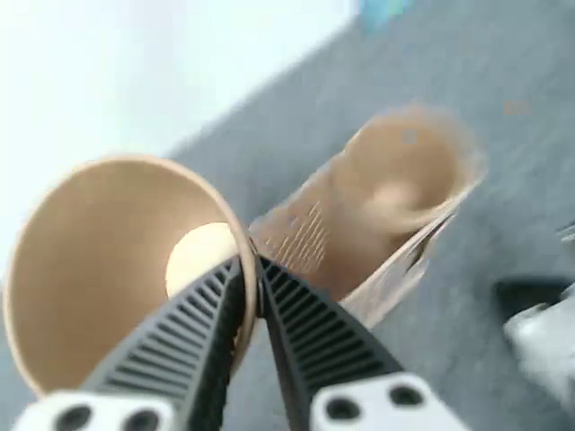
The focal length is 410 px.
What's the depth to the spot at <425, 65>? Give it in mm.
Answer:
469 mm
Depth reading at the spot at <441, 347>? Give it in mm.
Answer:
341 mm
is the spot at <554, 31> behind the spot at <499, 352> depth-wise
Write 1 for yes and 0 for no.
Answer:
1
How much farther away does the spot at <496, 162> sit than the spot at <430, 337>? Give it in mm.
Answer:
66 mm
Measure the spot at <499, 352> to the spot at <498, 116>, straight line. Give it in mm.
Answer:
243 mm
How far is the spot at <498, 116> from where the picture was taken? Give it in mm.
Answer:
435 mm
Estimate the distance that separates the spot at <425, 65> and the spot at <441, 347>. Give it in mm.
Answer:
309 mm
